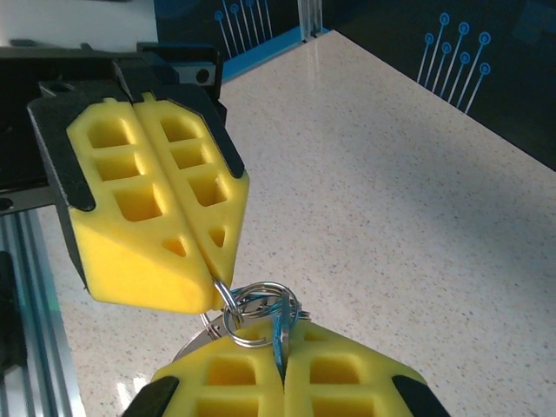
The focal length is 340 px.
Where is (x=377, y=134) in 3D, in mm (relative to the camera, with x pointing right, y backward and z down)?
(166, -575, -132)

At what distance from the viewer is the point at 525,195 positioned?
475 millimetres

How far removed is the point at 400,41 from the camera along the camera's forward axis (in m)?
0.62

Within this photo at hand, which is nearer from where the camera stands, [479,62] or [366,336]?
[366,336]

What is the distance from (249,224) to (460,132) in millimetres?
375

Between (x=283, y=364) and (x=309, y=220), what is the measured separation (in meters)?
0.44

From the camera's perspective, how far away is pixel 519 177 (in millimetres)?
492

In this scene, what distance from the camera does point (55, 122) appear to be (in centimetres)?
8.8

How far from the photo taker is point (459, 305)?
408 millimetres

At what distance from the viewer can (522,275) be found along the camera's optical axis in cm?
41.6

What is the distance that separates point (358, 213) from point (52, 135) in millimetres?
447

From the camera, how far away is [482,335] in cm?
38.7

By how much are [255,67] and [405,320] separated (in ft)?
1.91

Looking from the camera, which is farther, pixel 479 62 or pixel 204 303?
pixel 479 62

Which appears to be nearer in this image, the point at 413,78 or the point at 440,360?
the point at 440,360

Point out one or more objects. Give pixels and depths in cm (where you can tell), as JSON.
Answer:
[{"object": "keys", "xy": [280, 334], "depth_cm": 7.5}, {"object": "keyring", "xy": [261, 285]}]

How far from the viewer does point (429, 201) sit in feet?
1.61

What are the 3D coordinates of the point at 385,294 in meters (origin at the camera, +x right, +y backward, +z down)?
(0.134, -0.428, 0.105)
